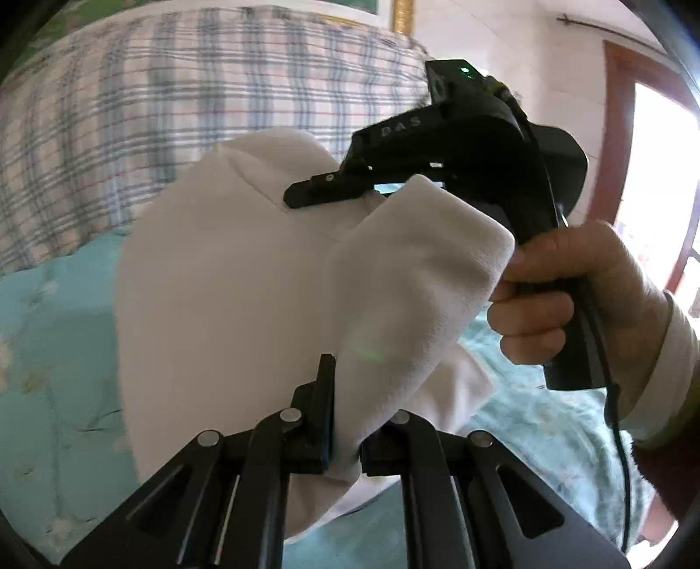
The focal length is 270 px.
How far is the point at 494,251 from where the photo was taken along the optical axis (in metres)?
0.066

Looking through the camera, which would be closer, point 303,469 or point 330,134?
point 303,469

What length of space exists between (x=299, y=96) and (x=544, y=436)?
593 mm

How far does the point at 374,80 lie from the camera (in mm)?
445

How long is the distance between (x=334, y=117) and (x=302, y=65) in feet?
0.402

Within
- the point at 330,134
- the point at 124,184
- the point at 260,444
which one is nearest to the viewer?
the point at 260,444

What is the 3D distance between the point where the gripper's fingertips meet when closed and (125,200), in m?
0.403

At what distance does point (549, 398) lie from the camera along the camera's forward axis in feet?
0.751

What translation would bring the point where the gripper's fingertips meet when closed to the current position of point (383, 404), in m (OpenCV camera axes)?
(0.012, 0.000, -0.052)

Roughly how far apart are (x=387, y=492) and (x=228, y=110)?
0.507 meters

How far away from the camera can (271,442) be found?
2.59 inches

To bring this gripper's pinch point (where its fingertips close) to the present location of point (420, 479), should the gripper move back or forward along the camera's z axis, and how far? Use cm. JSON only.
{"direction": "back", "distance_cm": 7.8}

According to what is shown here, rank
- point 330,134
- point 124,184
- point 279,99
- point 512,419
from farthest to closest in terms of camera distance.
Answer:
point 330,134
point 279,99
point 124,184
point 512,419

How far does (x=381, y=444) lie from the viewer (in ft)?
0.239

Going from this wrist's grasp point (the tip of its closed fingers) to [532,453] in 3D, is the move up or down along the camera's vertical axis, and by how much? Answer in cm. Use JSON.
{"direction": "down", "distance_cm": 12.4}

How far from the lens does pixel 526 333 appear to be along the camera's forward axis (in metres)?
0.118

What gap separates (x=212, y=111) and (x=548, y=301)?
0.445 metres

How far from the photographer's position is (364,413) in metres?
0.079

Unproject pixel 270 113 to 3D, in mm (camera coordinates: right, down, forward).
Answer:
(-120, -289, 357)

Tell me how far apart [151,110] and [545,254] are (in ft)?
1.464

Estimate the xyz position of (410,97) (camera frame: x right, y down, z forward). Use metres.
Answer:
(0.158, -0.469, 0.515)

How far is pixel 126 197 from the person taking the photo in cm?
28.7

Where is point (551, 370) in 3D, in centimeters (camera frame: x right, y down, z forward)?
(11.8, 4.4, 11.7)

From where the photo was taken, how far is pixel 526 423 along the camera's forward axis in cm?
21.0

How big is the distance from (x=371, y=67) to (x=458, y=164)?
0.530m

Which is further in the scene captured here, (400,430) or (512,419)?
(512,419)

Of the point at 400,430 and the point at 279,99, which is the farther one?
the point at 279,99
